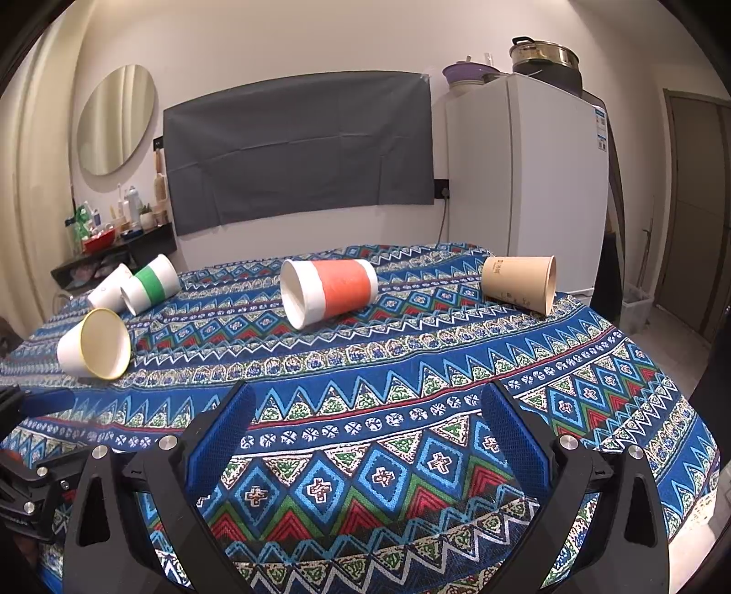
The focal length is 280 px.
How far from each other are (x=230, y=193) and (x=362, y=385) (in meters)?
1.103

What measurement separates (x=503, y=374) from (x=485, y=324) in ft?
0.270

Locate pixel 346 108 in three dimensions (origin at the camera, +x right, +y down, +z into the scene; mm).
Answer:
(-75, -791, 933)

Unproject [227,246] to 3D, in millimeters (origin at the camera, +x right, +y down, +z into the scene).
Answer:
(-598, -252, 1105)

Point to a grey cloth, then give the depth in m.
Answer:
(297, 151), 0.984 m

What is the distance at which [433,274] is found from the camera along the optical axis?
417 millimetres

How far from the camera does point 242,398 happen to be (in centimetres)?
10.1

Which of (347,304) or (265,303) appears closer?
(347,304)

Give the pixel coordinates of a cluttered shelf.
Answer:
(119, 245)

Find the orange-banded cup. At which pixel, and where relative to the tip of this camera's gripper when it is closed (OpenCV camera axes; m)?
[329, 290], offset (-0.035, -0.050, 0.142)

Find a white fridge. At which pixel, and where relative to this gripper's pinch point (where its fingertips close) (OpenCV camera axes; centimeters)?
(526, 183), offset (45.4, -37.8, 51.9)

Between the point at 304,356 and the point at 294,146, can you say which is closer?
the point at 304,356

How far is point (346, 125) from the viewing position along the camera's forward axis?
967 mm

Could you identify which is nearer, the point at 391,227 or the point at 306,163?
the point at 306,163

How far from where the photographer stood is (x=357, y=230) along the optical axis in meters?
1.163

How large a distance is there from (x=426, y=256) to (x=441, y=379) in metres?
0.292

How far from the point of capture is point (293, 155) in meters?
0.987

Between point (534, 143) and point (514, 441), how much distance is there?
0.841 meters

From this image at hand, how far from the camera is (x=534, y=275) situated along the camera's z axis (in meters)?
0.269

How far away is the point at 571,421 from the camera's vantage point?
152 mm

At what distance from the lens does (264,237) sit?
1.115 meters
